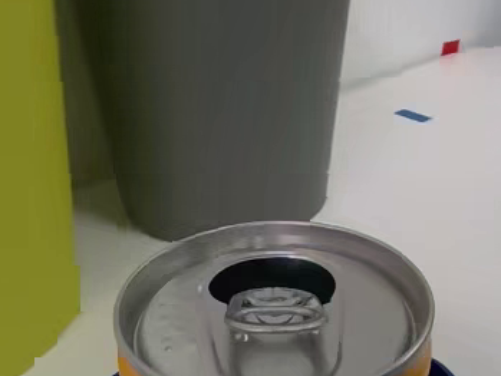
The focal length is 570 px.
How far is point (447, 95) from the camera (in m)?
0.65
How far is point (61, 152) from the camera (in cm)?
28.8
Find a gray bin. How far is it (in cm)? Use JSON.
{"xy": [214, 40], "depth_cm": 30.8}
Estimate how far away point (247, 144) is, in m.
0.35
